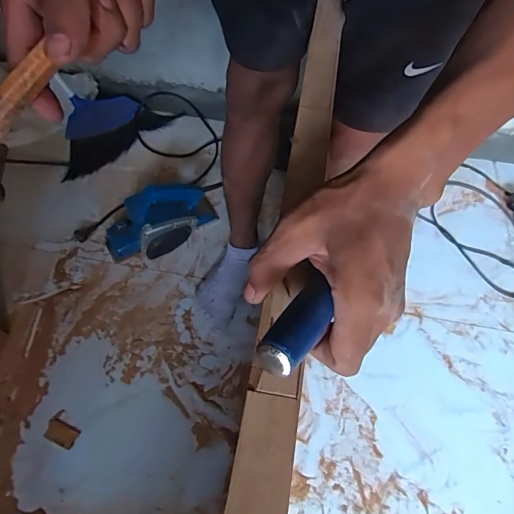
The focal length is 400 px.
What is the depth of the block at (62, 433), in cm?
76.6
